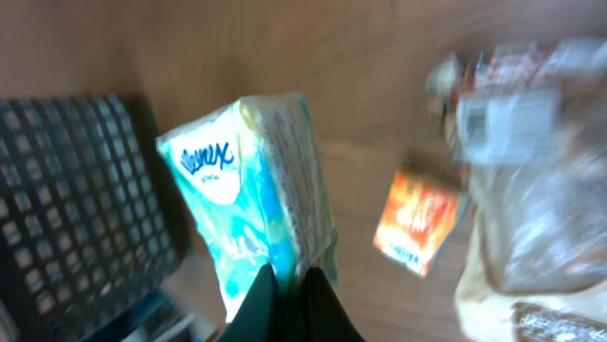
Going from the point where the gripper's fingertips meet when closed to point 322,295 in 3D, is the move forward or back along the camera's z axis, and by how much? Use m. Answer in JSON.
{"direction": "back", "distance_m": 0.021}

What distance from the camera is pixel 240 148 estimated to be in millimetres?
79

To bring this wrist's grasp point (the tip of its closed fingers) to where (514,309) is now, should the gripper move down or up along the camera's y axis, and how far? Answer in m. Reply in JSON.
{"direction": "down", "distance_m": 0.061}

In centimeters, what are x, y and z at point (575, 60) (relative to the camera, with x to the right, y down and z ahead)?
(14.1, -5.6, 15.7)

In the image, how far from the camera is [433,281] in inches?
10.84

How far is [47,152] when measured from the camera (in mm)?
431

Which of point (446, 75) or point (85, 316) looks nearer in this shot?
point (446, 75)

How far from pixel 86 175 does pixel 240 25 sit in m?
0.337

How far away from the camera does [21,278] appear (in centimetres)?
41.6

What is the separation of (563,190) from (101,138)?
1.839ft

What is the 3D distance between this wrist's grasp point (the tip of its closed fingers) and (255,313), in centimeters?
3.1

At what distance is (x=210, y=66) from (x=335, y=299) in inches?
15.07

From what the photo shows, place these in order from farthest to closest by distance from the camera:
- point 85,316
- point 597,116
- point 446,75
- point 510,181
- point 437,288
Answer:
point 85,316 > point 437,288 > point 446,75 > point 510,181 > point 597,116

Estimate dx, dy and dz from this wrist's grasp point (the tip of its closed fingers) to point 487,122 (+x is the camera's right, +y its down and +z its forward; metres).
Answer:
(0.110, -0.063, 0.086)

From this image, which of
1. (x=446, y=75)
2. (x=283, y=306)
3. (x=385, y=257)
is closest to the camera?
(x=283, y=306)

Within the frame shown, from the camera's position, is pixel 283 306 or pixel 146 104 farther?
pixel 146 104

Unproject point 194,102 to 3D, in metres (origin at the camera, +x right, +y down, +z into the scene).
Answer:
(-0.153, -0.098, 0.445)

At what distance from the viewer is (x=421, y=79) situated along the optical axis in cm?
22.8

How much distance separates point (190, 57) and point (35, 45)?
32.28 inches

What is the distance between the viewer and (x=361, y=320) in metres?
0.355

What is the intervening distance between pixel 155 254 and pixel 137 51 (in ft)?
1.166

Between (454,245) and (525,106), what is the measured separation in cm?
12.9

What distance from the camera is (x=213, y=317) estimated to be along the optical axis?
0.667 metres

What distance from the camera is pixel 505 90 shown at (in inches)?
6.86

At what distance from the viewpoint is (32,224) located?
42.1 centimetres

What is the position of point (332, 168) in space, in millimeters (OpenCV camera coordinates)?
(32, -1, 313)
